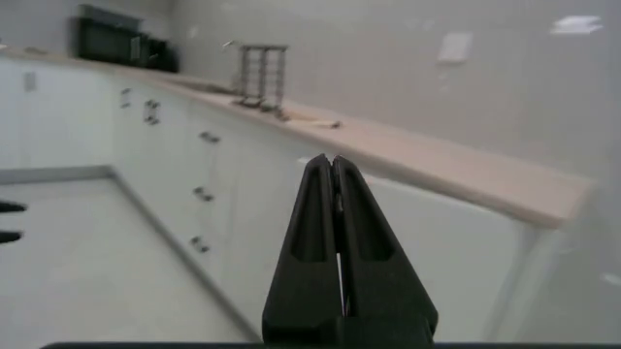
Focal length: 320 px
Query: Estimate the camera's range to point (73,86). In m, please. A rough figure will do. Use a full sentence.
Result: From the lens, point (73,86) is about 1.83 m away.
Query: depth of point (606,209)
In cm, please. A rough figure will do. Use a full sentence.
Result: Point (606,209) appears at a camera distance of 83 cm.
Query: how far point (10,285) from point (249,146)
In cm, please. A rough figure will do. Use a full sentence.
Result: A straight line from point (10,285) to point (249,146) would be 105 cm long.
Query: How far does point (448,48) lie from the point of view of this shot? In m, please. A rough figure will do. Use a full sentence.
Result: Along the camera's viewing axis, point (448,48) is 1.08 m out.
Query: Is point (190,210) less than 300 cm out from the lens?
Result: Yes
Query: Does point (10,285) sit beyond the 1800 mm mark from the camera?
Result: No
